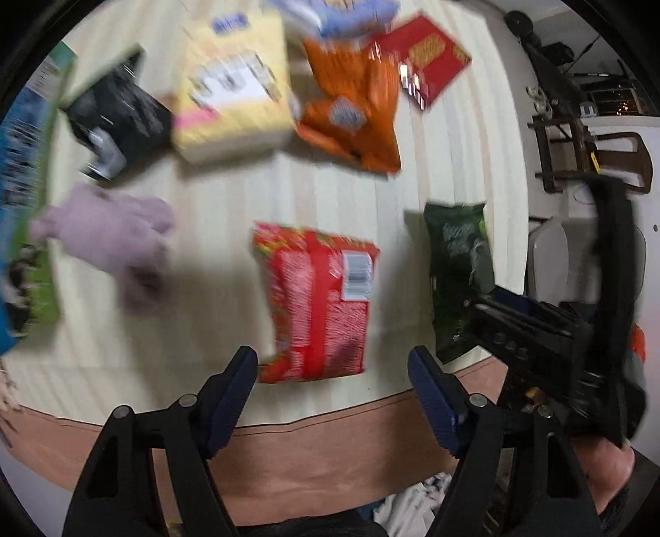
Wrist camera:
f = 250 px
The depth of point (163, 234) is 15 cm.
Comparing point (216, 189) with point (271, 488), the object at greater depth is point (271, 488).
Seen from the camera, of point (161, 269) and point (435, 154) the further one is point (435, 154).
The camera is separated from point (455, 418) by 6 cm.
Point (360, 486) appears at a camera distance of 26 cm.
